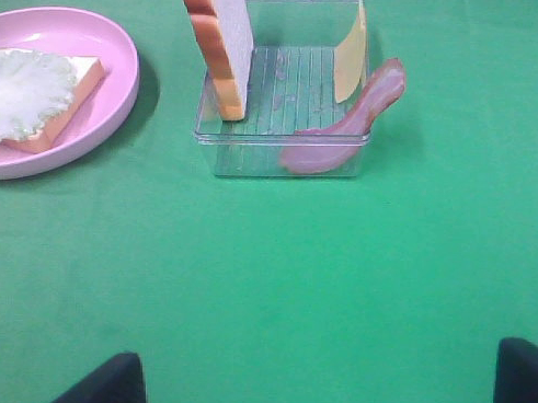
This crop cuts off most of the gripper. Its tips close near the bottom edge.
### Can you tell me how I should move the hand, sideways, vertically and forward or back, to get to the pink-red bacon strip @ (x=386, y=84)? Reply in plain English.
Shift 5.7 cm right, 3.8 cm up and 29.1 cm forward.

